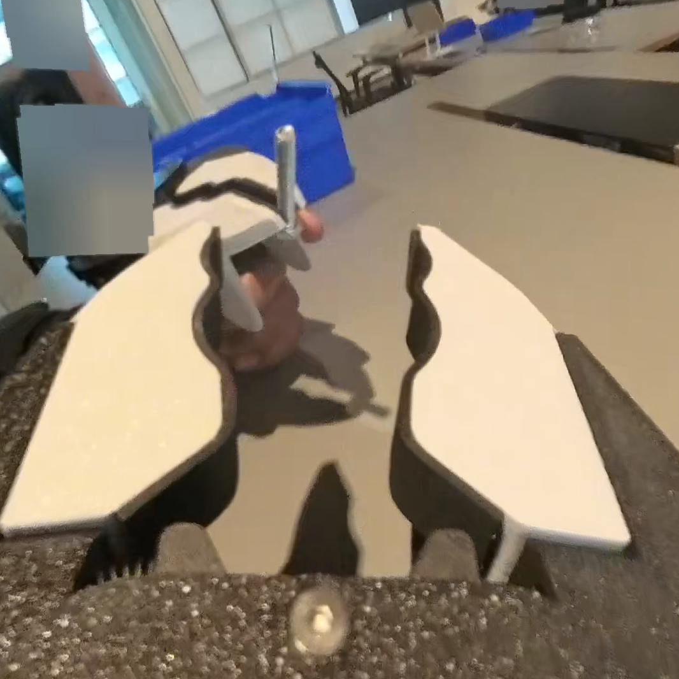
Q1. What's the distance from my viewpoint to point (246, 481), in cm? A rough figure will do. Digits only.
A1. 25

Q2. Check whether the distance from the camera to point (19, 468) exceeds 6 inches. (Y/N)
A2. N.

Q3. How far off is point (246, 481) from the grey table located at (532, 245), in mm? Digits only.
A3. 211

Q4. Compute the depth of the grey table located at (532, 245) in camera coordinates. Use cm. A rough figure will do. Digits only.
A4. 31

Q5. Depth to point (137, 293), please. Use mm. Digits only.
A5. 94

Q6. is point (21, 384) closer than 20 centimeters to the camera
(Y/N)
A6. Y.

